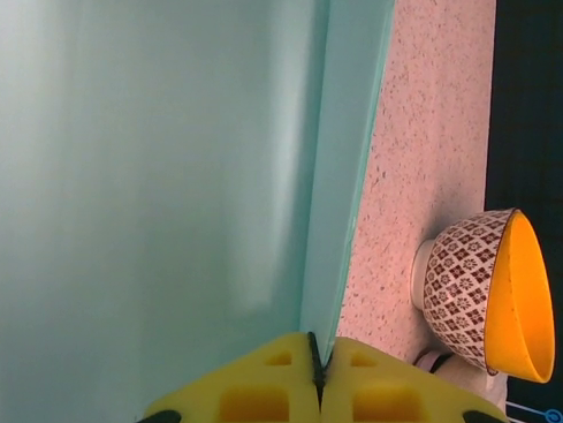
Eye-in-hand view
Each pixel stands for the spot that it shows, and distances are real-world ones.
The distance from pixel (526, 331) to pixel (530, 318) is 1.1 cm.
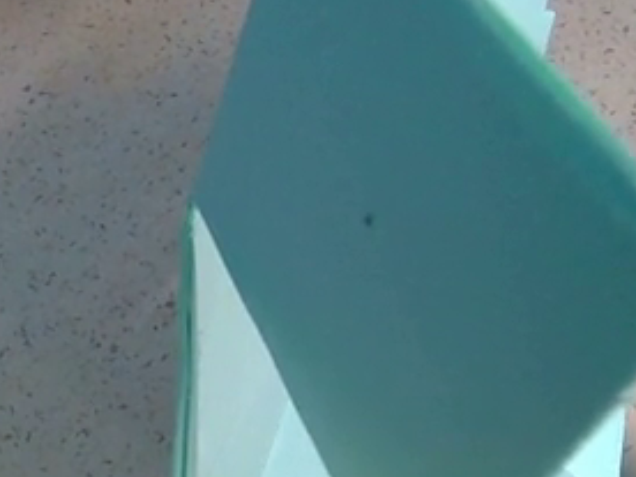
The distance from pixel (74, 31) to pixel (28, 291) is 15.1 cm.
